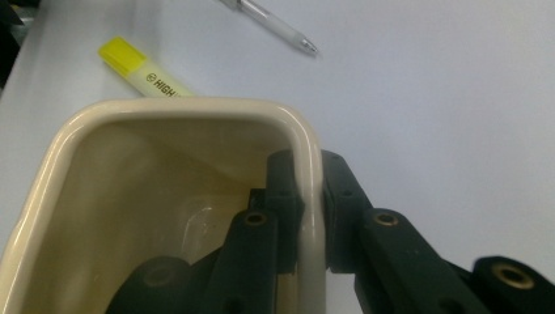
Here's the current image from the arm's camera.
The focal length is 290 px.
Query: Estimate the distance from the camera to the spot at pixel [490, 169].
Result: About 0.191 meters
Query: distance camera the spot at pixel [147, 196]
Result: About 0.125 meters
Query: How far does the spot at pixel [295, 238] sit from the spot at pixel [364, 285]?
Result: About 0.019 meters
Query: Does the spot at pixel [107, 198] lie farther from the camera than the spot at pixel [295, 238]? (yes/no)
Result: Yes
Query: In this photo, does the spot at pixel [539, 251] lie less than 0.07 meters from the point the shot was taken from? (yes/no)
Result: No
